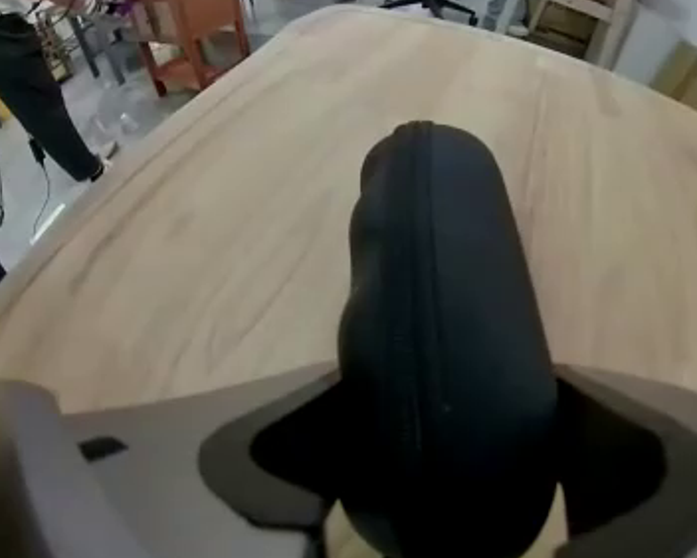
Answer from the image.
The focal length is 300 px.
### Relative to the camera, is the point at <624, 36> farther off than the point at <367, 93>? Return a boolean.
true

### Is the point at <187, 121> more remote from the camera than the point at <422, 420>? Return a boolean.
true

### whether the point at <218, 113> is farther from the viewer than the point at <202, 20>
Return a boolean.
false

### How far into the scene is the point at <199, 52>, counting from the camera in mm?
1250 millimetres

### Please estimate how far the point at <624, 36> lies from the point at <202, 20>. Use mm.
1835 millimetres

